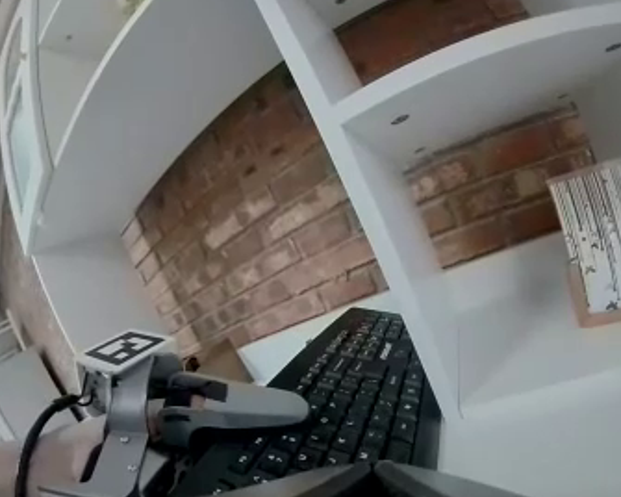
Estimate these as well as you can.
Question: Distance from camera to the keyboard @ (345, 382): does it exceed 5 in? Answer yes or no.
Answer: Yes

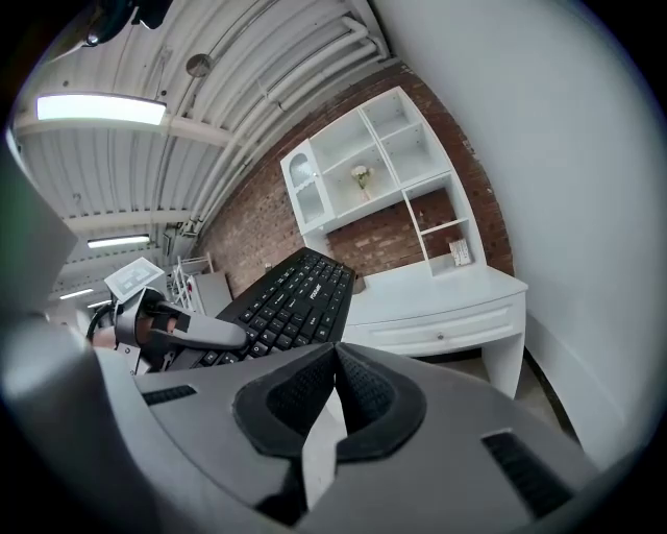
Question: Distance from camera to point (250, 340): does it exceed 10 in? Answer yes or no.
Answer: No

